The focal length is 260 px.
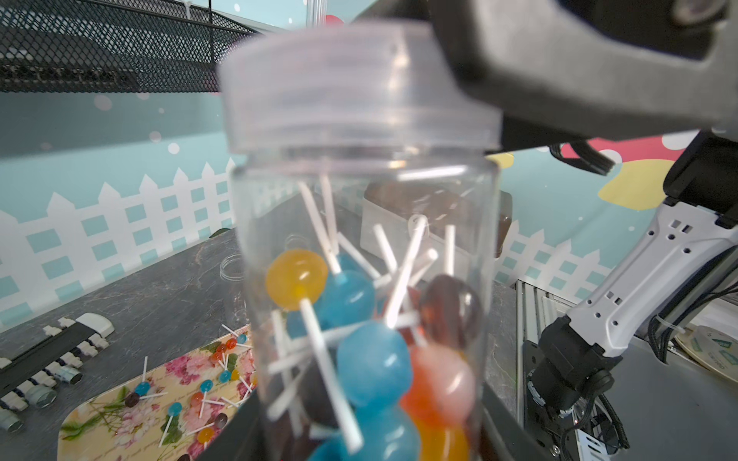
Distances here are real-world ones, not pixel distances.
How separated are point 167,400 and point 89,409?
0.077 meters

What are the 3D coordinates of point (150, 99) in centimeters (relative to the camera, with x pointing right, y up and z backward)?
(-41.0, 21.4, -47.3)

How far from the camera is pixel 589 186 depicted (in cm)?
58.5

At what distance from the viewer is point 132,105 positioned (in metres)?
0.454

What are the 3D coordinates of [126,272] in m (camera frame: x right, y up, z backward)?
(-0.503, -0.093, -0.525)

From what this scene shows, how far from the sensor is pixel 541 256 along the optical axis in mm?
681

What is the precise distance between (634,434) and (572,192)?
434 mm

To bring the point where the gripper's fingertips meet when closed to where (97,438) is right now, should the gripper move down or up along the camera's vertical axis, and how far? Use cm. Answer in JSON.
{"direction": "down", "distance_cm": 18.1}

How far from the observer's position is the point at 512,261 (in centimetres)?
71.7

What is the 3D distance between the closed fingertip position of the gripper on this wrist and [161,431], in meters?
0.379

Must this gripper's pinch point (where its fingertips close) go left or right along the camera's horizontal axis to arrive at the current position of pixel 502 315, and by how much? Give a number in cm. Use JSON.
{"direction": "right", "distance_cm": 30.1}

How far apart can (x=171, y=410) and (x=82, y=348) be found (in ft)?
0.558

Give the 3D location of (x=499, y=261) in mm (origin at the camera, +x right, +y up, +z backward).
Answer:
(361, -99, -732)

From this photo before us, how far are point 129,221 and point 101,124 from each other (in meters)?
0.170

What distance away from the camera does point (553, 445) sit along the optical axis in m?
0.378

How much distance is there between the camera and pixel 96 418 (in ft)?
1.015

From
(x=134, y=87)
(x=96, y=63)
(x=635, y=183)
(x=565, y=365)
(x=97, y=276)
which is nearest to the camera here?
(x=96, y=63)

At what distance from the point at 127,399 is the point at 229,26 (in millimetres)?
554

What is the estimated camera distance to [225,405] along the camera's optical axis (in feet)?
1.123

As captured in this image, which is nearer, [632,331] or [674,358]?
[632,331]

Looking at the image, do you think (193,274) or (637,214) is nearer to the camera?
(193,274)

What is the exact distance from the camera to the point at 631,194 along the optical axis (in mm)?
559

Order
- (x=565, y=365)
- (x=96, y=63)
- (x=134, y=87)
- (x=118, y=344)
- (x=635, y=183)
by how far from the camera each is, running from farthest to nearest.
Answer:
(x=635, y=183)
(x=118, y=344)
(x=565, y=365)
(x=134, y=87)
(x=96, y=63)

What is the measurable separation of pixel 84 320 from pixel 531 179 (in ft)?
2.922

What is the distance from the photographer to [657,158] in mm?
522

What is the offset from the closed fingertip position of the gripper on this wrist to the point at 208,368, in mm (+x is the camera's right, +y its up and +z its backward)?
(-241, -149, -284)

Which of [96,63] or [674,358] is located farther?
[674,358]
